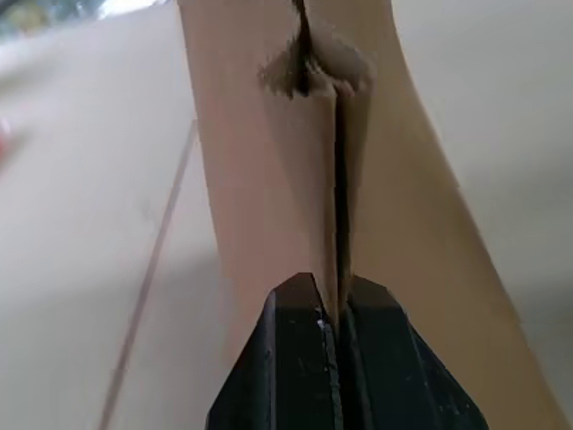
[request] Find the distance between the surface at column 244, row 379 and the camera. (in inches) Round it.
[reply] 3 inches
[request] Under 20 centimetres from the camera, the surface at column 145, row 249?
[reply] No
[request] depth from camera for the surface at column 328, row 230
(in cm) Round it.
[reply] 7 centimetres
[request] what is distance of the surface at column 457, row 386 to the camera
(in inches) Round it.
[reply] 3 inches
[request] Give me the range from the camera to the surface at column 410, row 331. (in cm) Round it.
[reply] 7 centimetres
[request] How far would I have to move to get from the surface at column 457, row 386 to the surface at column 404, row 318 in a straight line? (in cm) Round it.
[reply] 1 centimetre
